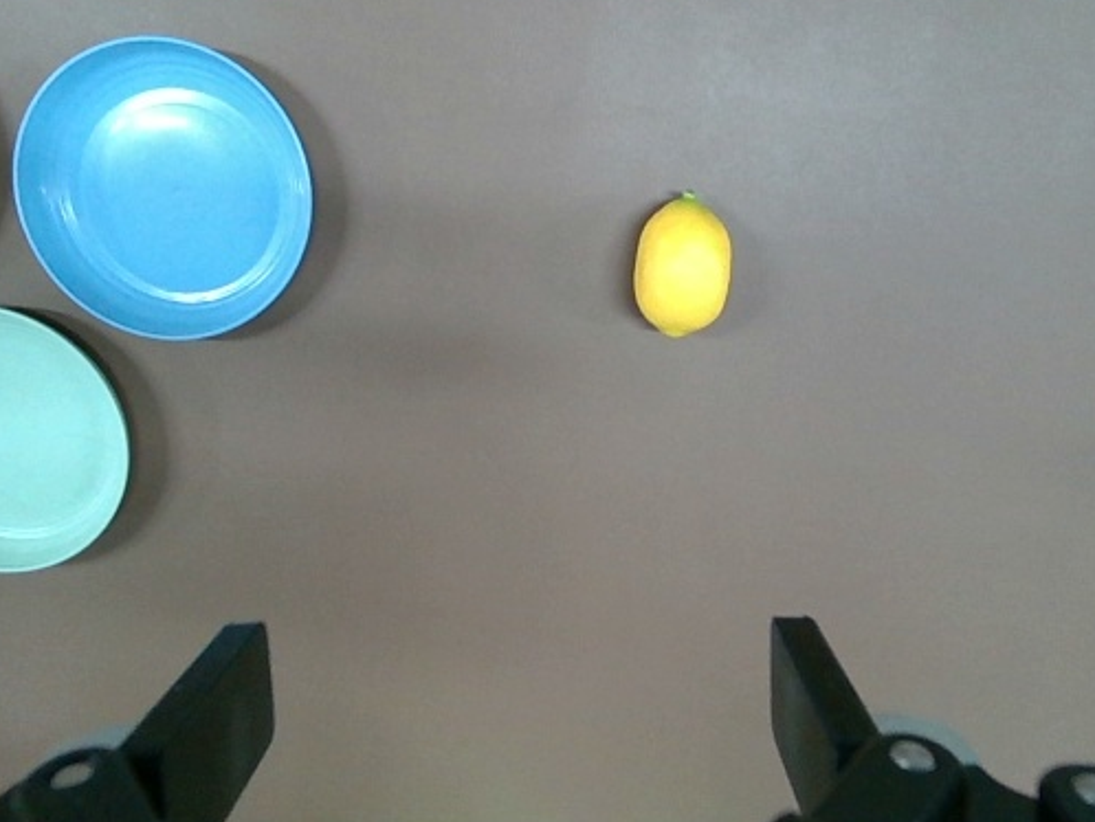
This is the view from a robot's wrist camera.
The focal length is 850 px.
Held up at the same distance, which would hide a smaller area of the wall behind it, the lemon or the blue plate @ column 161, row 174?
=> The lemon.
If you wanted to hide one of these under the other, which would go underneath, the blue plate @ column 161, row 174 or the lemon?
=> The lemon.
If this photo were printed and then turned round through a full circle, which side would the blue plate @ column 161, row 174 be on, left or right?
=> Left.
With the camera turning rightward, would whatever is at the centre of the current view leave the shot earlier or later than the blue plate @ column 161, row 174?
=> Later.
